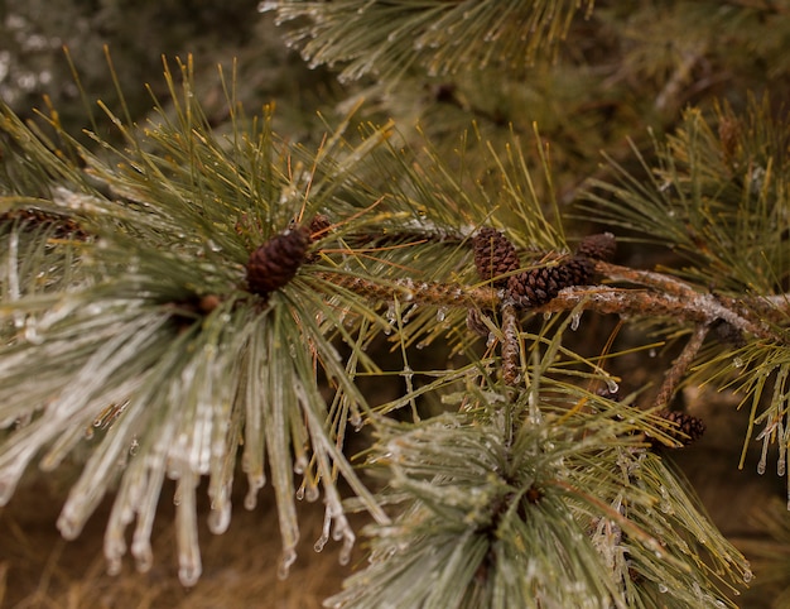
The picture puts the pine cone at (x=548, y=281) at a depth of 61.8 cm.
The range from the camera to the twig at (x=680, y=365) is 65.4 cm.
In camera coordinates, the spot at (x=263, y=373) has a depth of 48.8 cm.
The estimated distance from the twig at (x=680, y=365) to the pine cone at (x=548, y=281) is 10.7 cm.
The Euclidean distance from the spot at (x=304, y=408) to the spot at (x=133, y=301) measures 9.0 cm.
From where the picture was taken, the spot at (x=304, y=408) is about 48.3 cm away.
